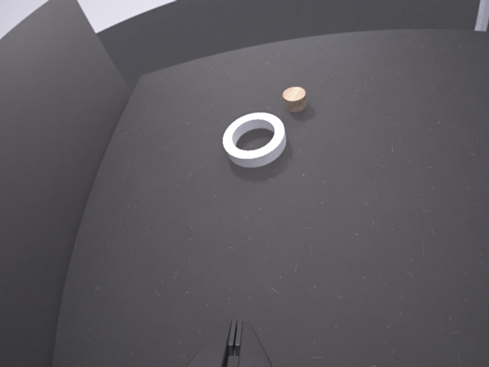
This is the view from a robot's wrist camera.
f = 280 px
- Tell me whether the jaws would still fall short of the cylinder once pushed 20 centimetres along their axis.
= Yes.
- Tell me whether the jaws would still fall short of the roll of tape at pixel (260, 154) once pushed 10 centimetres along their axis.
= Yes.
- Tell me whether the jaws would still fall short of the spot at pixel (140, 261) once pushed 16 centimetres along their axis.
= Yes.
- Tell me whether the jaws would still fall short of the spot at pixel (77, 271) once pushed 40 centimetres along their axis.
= No.
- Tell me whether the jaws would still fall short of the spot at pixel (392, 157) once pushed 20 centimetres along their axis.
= Yes.
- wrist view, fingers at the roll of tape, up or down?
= up
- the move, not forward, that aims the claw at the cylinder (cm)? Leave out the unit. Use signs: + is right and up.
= [7.7, 20.0]
